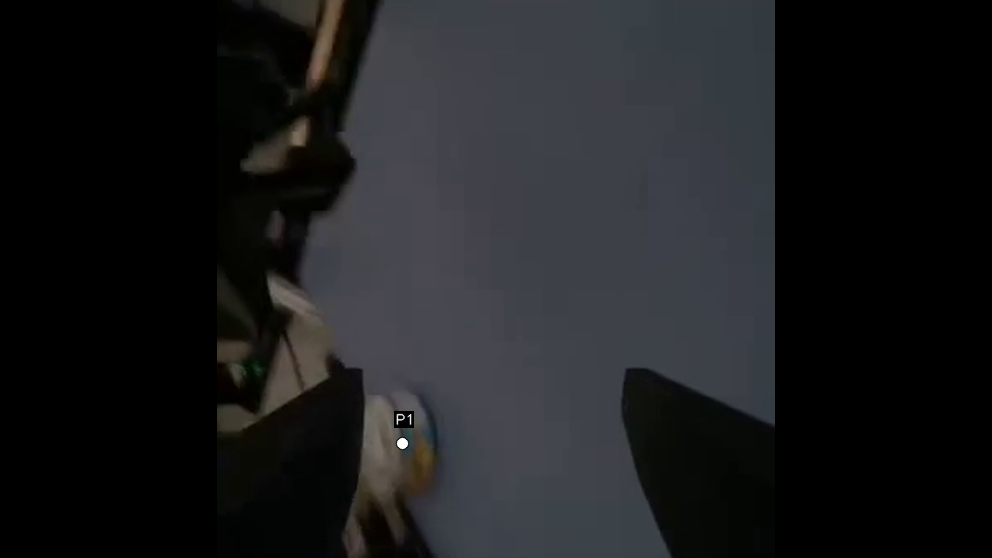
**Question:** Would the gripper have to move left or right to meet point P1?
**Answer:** left

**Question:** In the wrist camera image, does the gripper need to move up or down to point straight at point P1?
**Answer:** down

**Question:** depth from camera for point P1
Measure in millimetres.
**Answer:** 397 mm

